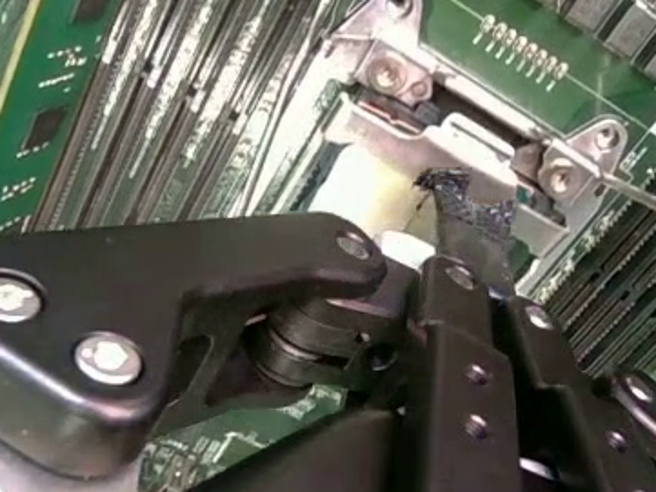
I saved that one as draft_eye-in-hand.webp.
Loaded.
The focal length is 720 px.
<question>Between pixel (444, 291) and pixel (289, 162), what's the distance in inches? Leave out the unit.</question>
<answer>2.7</answer>
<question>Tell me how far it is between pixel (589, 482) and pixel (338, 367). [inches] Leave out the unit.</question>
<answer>1.7</answer>
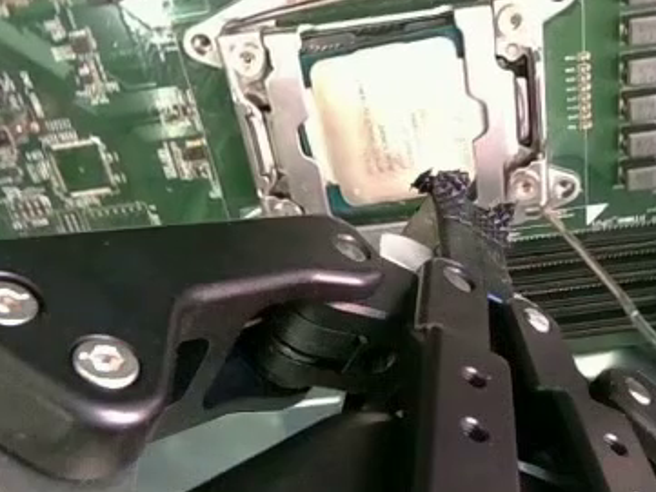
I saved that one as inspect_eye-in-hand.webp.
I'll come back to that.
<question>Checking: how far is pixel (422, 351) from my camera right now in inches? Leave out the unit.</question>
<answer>3.7</answer>
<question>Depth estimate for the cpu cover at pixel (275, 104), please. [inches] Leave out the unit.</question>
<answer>7.7</answer>
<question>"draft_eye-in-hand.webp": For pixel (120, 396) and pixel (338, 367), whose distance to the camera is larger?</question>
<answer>pixel (338, 367)</answer>
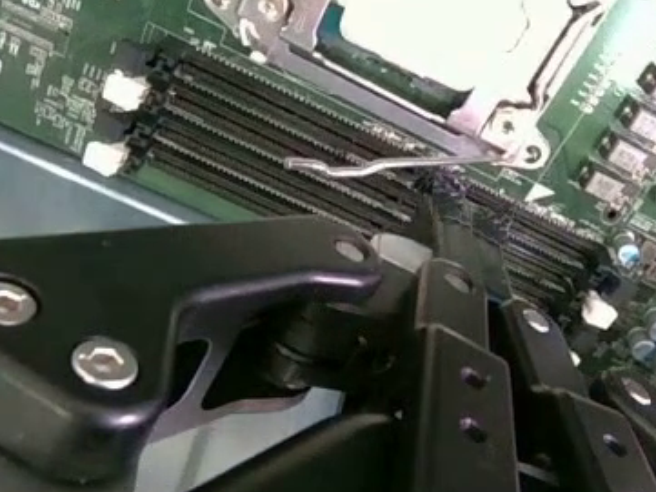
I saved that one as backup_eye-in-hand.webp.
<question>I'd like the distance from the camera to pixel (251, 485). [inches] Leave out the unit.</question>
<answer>2.8</answer>
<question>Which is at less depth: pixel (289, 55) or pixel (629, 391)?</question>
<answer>pixel (629, 391)</answer>
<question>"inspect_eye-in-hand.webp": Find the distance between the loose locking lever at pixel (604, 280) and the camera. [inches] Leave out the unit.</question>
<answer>8.5</answer>
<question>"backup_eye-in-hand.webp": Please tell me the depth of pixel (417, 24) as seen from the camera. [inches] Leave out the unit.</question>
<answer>7.1</answer>
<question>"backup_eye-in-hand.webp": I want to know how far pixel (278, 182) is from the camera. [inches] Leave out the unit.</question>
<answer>8.4</answer>
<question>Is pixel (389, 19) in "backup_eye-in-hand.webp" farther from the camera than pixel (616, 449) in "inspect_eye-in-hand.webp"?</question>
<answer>Yes</answer>
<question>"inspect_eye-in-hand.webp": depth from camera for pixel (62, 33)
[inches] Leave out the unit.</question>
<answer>7.9</answer>
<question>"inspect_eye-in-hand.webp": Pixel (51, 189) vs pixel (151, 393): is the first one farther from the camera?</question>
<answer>Yes</answer>
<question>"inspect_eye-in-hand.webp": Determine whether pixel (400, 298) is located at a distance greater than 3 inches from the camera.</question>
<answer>Yes</answer>
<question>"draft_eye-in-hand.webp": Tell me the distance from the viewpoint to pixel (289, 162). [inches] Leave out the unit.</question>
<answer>6.7</answer>
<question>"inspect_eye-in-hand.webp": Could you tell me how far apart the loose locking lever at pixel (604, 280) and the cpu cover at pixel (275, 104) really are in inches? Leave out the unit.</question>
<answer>4.4</answer>
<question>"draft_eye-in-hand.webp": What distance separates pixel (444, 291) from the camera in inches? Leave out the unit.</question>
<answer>4.5</answer>
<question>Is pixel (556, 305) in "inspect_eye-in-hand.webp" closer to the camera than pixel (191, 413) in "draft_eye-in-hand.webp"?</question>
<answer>No</answer>
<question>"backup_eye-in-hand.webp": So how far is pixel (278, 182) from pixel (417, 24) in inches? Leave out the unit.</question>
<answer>2.4</answer>
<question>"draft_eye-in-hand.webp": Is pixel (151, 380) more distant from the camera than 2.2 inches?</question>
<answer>Yes</answer>
